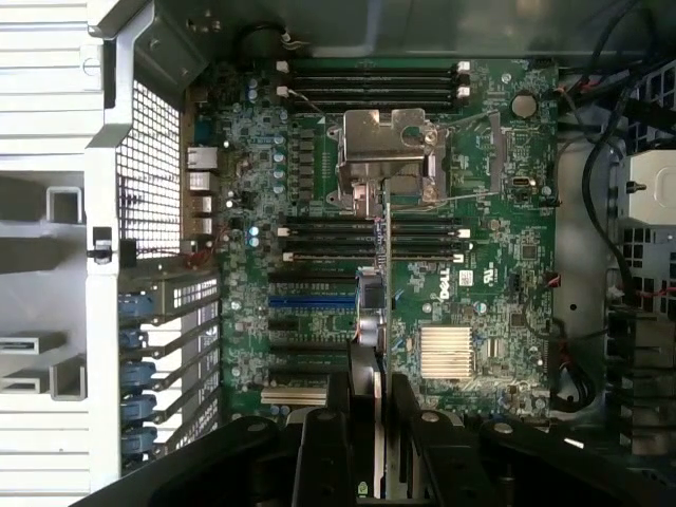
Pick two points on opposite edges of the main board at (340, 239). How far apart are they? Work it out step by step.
Actual size: about 28.2 cm
Opposite edges: (219, 241), (553, 238)
Apparent size = sqrt((553 - 219)^2 + (241 - 238)^2) = 334 px
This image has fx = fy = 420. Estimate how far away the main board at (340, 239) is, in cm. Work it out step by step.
Depth = focal length * actual size / apparent size = 420 * 28.2 / 334 = 35.5 cm
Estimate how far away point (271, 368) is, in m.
0.361
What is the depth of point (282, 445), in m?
0.099
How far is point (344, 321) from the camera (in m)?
0.356
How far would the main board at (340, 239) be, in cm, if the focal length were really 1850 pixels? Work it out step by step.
Depth = focal length * actual size / apparent size = 1850 * 28.2 / 334 = 156.2 cm
